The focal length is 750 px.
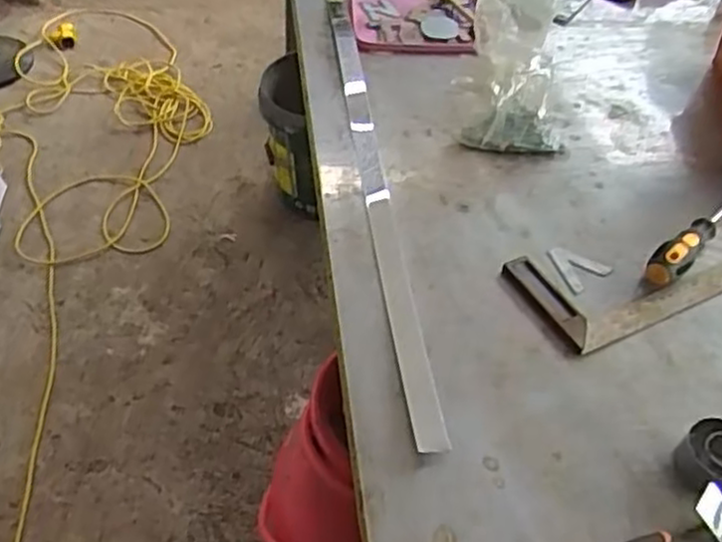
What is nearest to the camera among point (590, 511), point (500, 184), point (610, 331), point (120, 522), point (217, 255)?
point (590, 511)

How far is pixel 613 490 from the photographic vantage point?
23.13 inches

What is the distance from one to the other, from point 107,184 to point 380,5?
1.069 meters

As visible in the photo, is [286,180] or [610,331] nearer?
[610,331]

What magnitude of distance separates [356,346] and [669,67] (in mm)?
642

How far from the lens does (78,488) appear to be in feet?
4.389

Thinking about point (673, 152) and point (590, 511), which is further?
point (673, 152)

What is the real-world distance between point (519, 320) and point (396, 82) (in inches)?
14.60

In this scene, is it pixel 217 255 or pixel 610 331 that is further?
pixel 217 255

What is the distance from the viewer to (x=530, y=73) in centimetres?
84.9

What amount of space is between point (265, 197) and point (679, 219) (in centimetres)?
125.2

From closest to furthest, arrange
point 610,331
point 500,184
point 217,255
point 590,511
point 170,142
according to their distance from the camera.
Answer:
point 590,511 < point 610,331 < point 500,184 < point 217,255 < point 170,142

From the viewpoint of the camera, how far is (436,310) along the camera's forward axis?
2.299 feet

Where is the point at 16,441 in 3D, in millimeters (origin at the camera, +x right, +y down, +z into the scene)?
(-647, 321, 1387)

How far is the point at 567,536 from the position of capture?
21.85 inches

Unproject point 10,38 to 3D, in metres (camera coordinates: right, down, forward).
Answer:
(-1.077, -0.714, 2.210)

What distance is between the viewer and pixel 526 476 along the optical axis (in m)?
0.592

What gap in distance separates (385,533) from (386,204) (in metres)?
0.348

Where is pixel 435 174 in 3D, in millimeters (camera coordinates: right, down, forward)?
(81, -106, 828)

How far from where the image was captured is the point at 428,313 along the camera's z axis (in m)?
0.696

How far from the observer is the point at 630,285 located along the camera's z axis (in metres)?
0.731

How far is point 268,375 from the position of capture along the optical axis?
150.9 centimetres

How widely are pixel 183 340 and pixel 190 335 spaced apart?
22 mm
